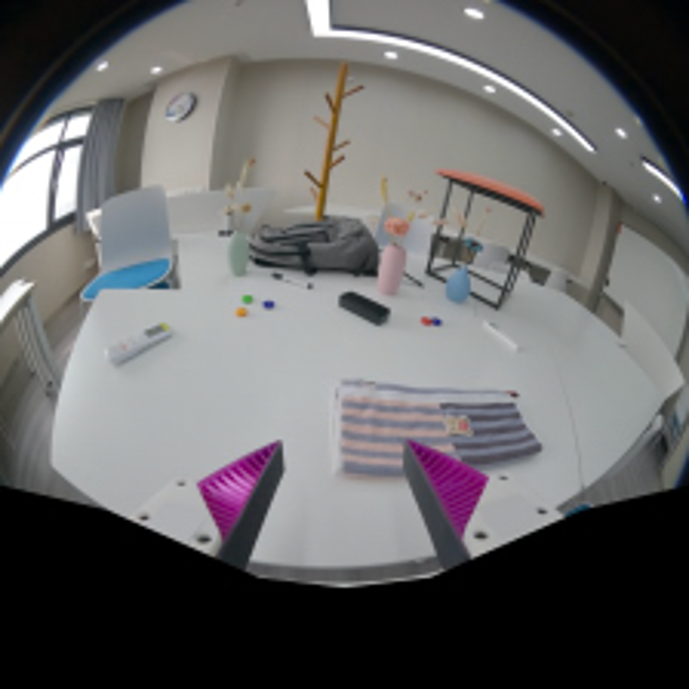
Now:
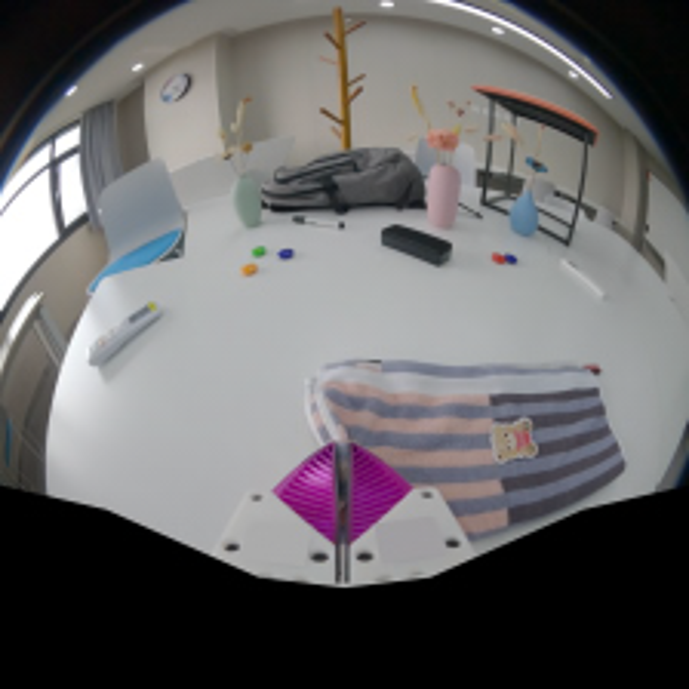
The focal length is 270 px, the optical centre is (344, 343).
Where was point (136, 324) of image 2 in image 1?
[152, 338]
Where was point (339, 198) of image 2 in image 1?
[310, 262]
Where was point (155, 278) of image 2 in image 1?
[158, 303]
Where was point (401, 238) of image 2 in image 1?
[354, 302]
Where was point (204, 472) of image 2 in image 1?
[219, 438]
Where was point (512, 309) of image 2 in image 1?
[427, 358]
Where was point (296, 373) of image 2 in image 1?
[279, 386]
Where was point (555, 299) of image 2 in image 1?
[466, 352]
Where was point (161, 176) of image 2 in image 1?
[160, 202]
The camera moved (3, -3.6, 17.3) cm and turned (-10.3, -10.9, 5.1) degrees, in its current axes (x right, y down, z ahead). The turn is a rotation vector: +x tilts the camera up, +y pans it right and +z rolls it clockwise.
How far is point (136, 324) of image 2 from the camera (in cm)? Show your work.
Same point in image 1: (152, 338)
Lens distortion: too large to triangulate
Depth ~ 33.6 cm
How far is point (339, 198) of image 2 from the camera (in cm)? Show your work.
Same point in image 1: (310, 262)
Lens distortion: too large to triangulate
Depth ~ 62.1 cm
